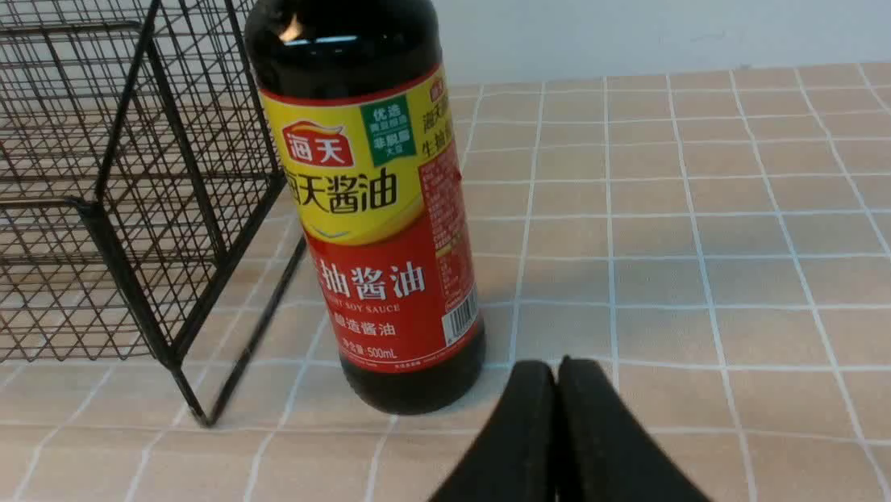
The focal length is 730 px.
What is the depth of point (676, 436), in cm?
31.3
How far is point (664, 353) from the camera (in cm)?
35.2
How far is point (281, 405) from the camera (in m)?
0.34
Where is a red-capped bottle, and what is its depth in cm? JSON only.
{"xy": [342, 23], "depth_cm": 21.8}
